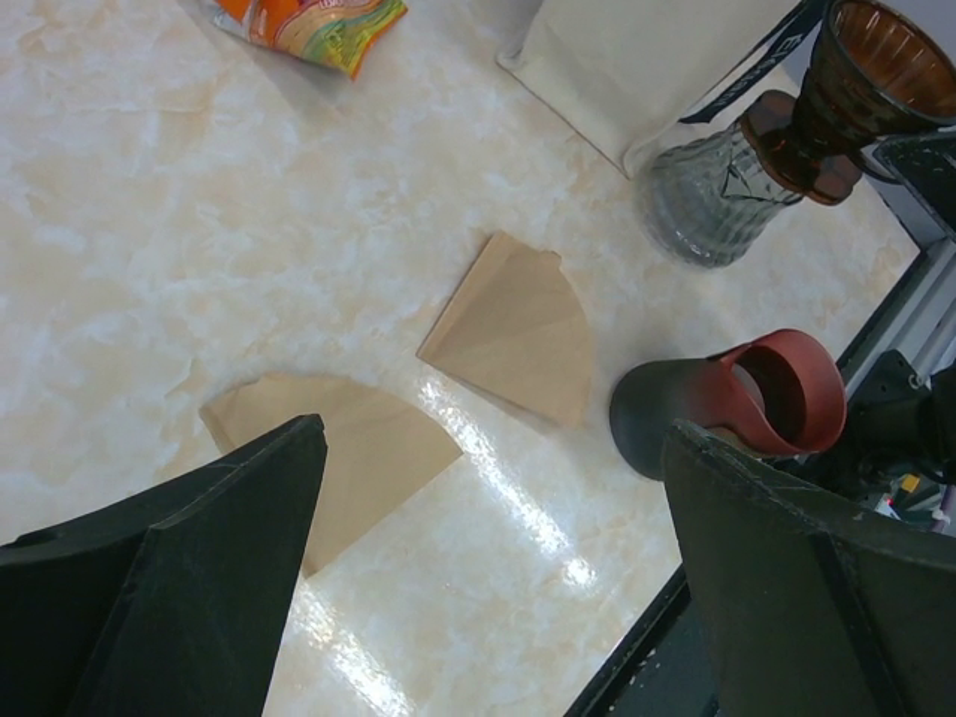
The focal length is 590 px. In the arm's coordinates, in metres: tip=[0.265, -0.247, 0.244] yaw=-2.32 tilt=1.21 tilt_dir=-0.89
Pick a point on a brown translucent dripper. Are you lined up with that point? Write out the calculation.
Brown translucent dripper: at (858, 111)
Going straight down, the gripper lands at: (363, 499)
Error right in the image ≈ 0.239 m
Error up in the image ≈ 0.209 m
Image right, in the arm's axes = (cos(yaw), sin(yaw)) = (cos(-2.32), sin(-2.32)) = (-0.681, -0.732)
Image up, in the arm's axes = (-sin(yaw), cos(yaw)) = (0.732, -0.681)
Move = error right × image right + error up × image up = 0.239 × (-0.681, -0.732) + 0.209 × (0.732, -0.681) = (-0.010, -0.317) m
Goal = tip + move = (0.265, -0.247) + (-0.010, -0.317) = (0.255, -0.564) m
Length of the move = √((-0.010)² + (-0.317)²) = 0.317 m
Lined up (within 0.02 m)? 0.317 ≥ 0.02, so no
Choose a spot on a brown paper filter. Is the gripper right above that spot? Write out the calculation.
Brown paper filter: at (513, 335)
Going straight down, the gripper lands at: (363, 499)
Error right in the image ≈ 0.090 m
Error up in the image ≈ 0.109 m
Image right, in the arm's axes = (cos(yaw), sin(yaw)) = (cos(-2.32), sin(-2.32)) = (-0.681, -0.732)
Image up, in the arm's axes = (-sin(yaw), cos(yaw)) = (0.732, -0.681)
Move = error right × image right + error up × image up = 0.090 × (-0.681, -0.732) + 0.109 × (0.732, -0.681) = (0.018, -0.140) m
Goal = tip + move = (0.265, -0.247) + (0.018, -0.140) = (0.283, -0.387) m
Length of the move = √(0.018² + (-0.140)²) = 0.141 m
Lined up (within 0.02 m)? 0.141 ≥ 0.02, so no
